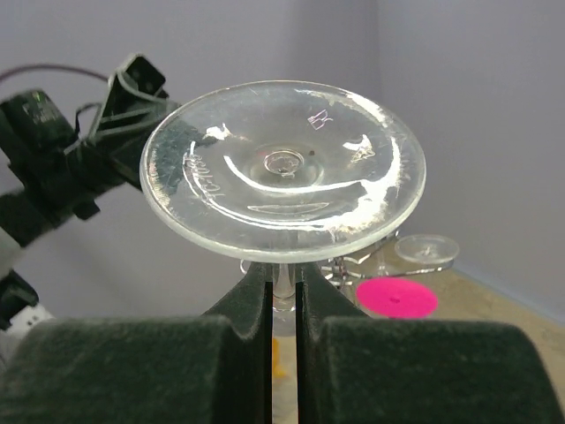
Operator: Tell me if the surface at (73, 131) is farther away than the surface at (477, 128).
Robot: no
Operator: How far away from the viewer does the surface at (109, 264) sit?
Robot: about 766 mm
Operator: What's the range from the camera to the surface at (143, 38)?
Robot: about 674 mm
Operator: For the surface at (43, 74) and the surface at (237, 291), whose distance to the camera is larger?
Robot: the surface at (43, 74)
